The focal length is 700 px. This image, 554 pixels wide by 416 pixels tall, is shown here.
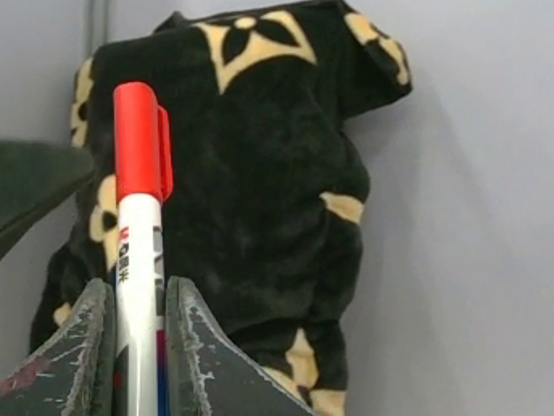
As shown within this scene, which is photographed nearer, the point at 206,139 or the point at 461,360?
the point at 206,139

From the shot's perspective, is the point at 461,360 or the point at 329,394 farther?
the point at 461,360

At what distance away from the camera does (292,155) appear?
709mm

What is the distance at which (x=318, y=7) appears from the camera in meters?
0.72

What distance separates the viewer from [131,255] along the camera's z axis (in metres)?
0.15

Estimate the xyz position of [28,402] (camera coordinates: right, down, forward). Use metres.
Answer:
(-0.030, 0.023, 0.080)

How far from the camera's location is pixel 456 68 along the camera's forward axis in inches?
30.09

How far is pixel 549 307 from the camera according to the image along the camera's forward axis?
2.466 ft

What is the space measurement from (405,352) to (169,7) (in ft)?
1.75

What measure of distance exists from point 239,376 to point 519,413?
2.482ft

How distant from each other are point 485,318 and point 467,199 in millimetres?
129

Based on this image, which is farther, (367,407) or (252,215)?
(367,407)

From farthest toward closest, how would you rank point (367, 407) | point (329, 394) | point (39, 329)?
point (367, 407) > point (39, 329) > point (329, 394)

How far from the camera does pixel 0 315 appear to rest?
884mm

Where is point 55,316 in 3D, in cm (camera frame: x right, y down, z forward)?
(-24.2, 11.9, 73.7)

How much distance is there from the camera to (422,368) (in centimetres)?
82.7

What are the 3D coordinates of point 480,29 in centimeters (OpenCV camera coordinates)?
(20.4, -18.2, 74.8)

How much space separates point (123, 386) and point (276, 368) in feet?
1.86

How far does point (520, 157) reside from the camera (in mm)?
746

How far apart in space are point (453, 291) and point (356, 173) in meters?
0.17

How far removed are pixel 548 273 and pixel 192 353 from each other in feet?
2.31

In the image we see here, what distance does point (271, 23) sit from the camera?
710mm

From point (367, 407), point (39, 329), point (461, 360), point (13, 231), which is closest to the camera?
point (13, 231)
